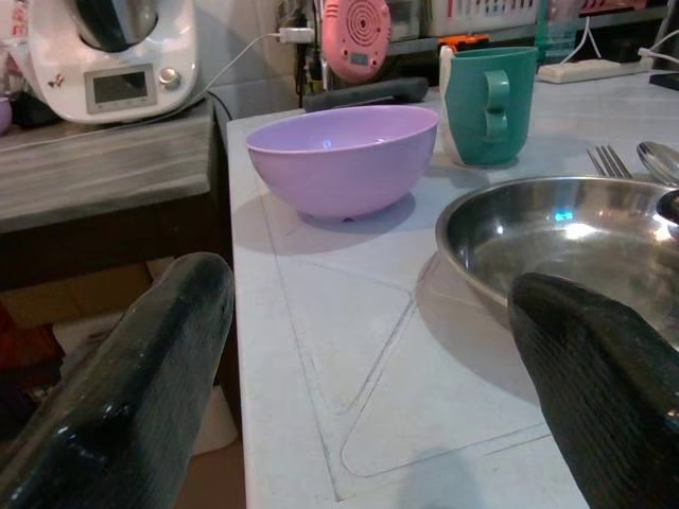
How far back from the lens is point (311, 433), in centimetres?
About 16.2 centimetres
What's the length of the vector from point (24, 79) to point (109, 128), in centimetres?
About 29.9 centimetres
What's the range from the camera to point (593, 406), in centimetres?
About 6.9 centimetres
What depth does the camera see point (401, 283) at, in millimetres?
About 241 millimetres
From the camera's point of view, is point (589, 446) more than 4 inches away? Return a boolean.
False
